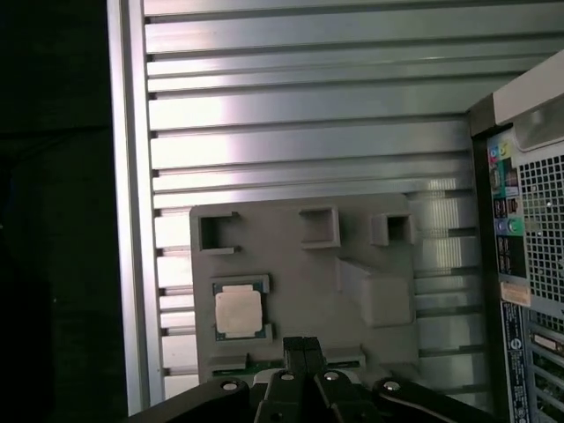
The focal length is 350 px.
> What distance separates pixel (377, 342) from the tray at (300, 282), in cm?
approx. 9.7 centimetres
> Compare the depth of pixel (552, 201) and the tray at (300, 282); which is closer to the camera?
pixel (552, 201)
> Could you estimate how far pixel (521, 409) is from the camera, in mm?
approx. 324 millimetres
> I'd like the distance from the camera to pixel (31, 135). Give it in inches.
approx. 45.4 inches
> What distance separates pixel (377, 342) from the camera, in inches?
approx. 13.6 inches
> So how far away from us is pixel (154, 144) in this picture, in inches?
approx. 14.0 inches
